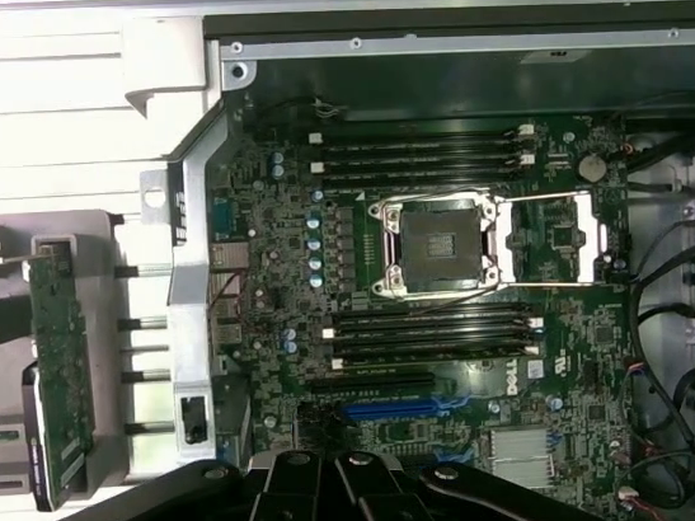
<question>Camera directions only: what left/right, up/down and forward/back move takes the motherboard at x=273, y=250 to the gpu at x=60, y=365?</question>
<answer>Left by 13.4 centimeters, down by 7.4 centimeters and back by 4.2 centimeters.</answer>
<question>Locate the motherboard at x=273, y=250 first; is the processor socket at x=444, y=244 on its left or right side in the image?</question>
<answer>Right.</answer>
<question>In the image, going from the gpu at x=60, y=365 to the processor socket at x=444, y=244, is the direction up or down?</question>
<answer>Up.</answer>
